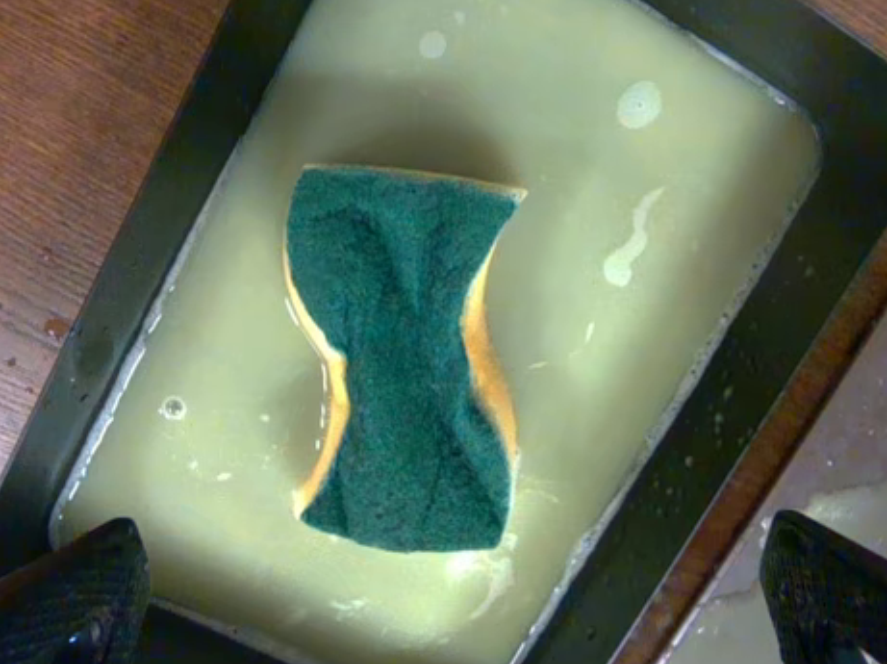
Input: From the tips of the fingers, how far forward along the approach axis is the sponge @ (x=405, y=357), in millimeters? No need to be exact.
Output: ~90 millimetres
Input: How far across, left or right, is the small tray @ (x=853, y=124) from the jaws, in millimeters? No need to be exact.
Output: Right: 126 millimetres
Input: Approach-axis distance from fingertips to the small tray @ (x=853, y=124), please. Measure in millimeters. No need to be exact.
Output: ~135 millimetres
Input: Estimate the left/right move needed to align the gripper with the sponge @ (x=405, y=357). Measure in millimeters. No need to be exact.
Output: Left: 15 millimetres
Input: Identify whether the end effector should move up or down in the wrist image to point at the small tray @ (x=853, y=124).
Output: Up
